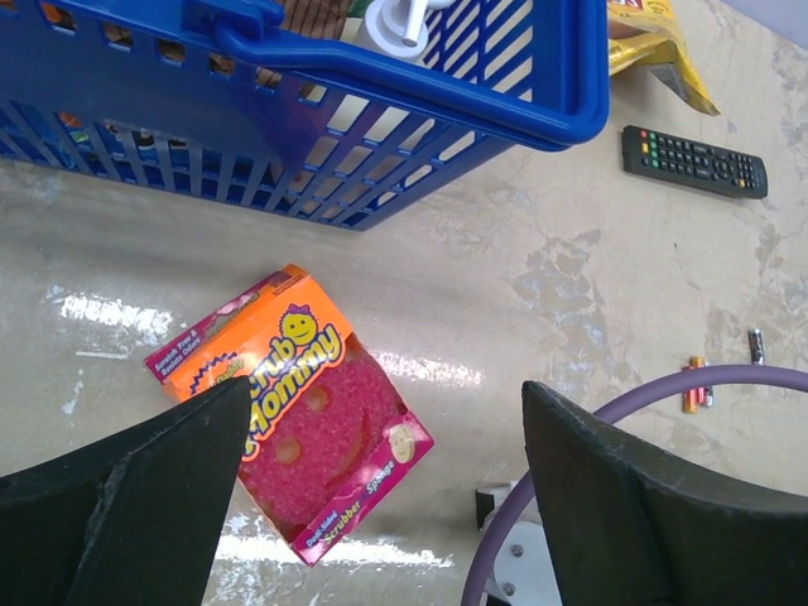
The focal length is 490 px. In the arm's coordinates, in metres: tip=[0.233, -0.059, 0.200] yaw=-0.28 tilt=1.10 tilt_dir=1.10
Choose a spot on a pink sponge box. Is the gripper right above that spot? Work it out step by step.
Pink sponge box: at (335, 438)
Going straight down, the gripper lands at: (301, 403)
Gap right in the picture: about 0.020 m
Gap up in the picture: about -0.020 m
Picture right, in the arm's axes = (cos(yaw), sin(yaw)) = (cos(-0.28), sin(-0.28)) = (0.961, -0.276)
Picture up, in the arm's axes = (-sin(yaw), cos(yaw)) = (0.276, 0.961)
Move = gap right * picture right + gap up * picture up = 0.020 * (0.961, -0.276) + (-0.020) * (0.276, 0.961) = (0.014, -0.025) m
Goal = tip + move = (0.233, -0.059) + (0.014, -0.025) = (0.247, -0.084) m
Length of the move = sqrt(0.014^2 + (-0.025)^2) = 0.029 m
Lined up (within 0.02 m)? 0.029 >= 0.02, so no
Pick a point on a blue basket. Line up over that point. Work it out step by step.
Blue basket: at (153, 94)
Going straight down, the gripper lands at: (301, 403)
Gap right in the picture: about -0.081 m
Gap up in the picture: about 0.116 m
Picture right, in the arm's axes = (cos(yaw), sin(yaw)) = (cos(-0.28), sin(-0.28)) = (0.961, -0.276)
Picture up, in the arm's axes = (-sin(yaw), cos(yaw)) = (0.276, 0.961)
Move = gap right * picture right + gap up * picture up = -0.081 * (0.961, -0.276) + 0.116 * (0.276, 0.961) = (-0.046, 0.134) m
Goal = tip + move = (0.233, -0.059) + (-0.046, 0.134) = (0.187, 0.075) m
Length of the move = sqrt((-0.046)^2 + 0.134^2) = 0.142 m
Lined up already (within 0.02 m)? 0.142 >= 0.02, so no
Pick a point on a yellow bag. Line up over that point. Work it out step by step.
Yellow bag: at (647, 37)
Going straight down, the gripper lands at: (301, 403)
Gap right in the picture: about 0.259 m
Gap up in the picture: about 0.300 m
Picture right, in the arm's axes = (cos(yaw), sin(yaw)) = (cos(-0.28), sin(-0.28)) = (0.961, -0.276)
Picture up, in the arm's axes = (-sin(yaw), cos(yaw)) = (0.276, 0.961)
Move = gap right * picture right + gap up * picture up = 0.259 * (0.961, -0.276) + 0.300 * (0.276, 0.961) = (0.332, 0.217) m
Goal = tip + move = (0.233, -0.059) + (0.332, 0.217) = (0.565, 0.158) m
Length of the move = sqrt(0.332^2 + 0.217^2) = 0.397 m
Lined up already (within 0.02 m)? 0.397 >= 0.02, so no
